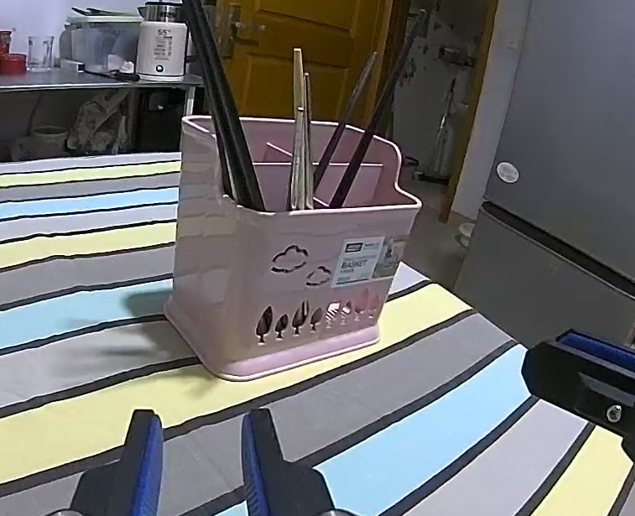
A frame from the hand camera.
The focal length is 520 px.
How far is the spot at pixel 371,179 from me, looking through this camera? (in millimetres) Roughly is fine.
~380 millimeters
How far is the spot at pixel 486,86 from me, looking through this camera? (in millimetres) Roughly is fine.
~2978 millimeters
How far is the spot at pixel 579,421 from me, looking through this camera? (in millimetres) Roughly is fine.
~357 millimeters
How far is the spot at pixel 190,263 from me, looking through this camera? (in millimetres) Roughly is fine.
~325 millimeters
How far is the spot at pixel 260,509 from me, looking through this camera? (in millimetres) Roughly is fine.
~83 millimeters
How far is the spot at pixel 438,266 from me, looking through this camera? (in millimetres) Roughly is fine.
~2560 millimeters
